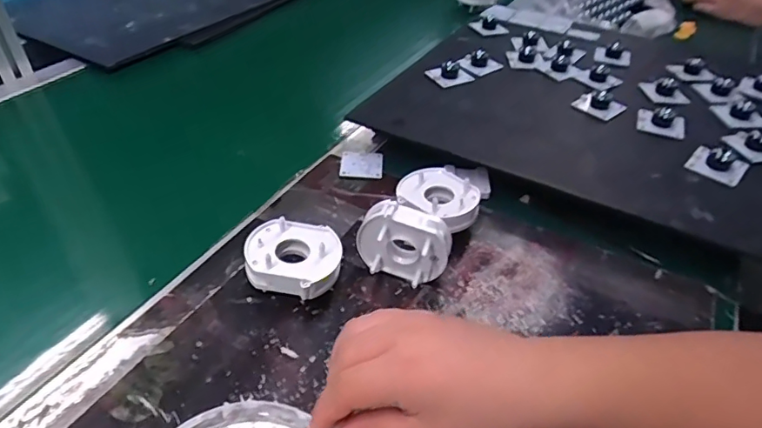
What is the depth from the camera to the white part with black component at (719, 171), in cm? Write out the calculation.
Opposite edges: (693, 153), (744, 174)
Physical size across the view: about 5.1 cm
Size in the image = sqrt((744 - 693)^2 + (174 - 153)^2) = 55 px
Focal length: about 510 px
Distance = focal length * physical size / size in the image = 510 * 5.1 / 55 = 47.3 cm
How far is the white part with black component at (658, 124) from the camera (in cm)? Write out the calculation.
Opposite edges: (637, 115), (685, 126)
Physical size across the view: about 5.1 cm
Size in the image = sqrt((685 - 637)^2 + (126 - 115)^2) = 49 px
Distance = focal length * physical size / size in the image = 510 * 5.1 / 49 = 53.1 cm
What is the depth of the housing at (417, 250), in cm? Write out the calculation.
Opposite edges: (358, 228), (447, 263)
Physical size across the view: about 7.4 cm
Size in the image = sqrt((447 - 358)^2 + (263 - 228)^2) = 96 px
Distance = focal length * physical size / size in the image = 510 * 7.4 / 96 = 39.3 cm
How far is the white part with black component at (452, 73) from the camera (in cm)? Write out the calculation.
Opposite edges: (424, 72), (475, 79)
Physical size across the view: about 6.0 cm
Size in the image = sqrt((475 - 424)^2 + (79 - 72)^2) = 51 px
Distance = focal length * physical size / size in the image = 510 * 6.0 / 51 = 60.0 cm
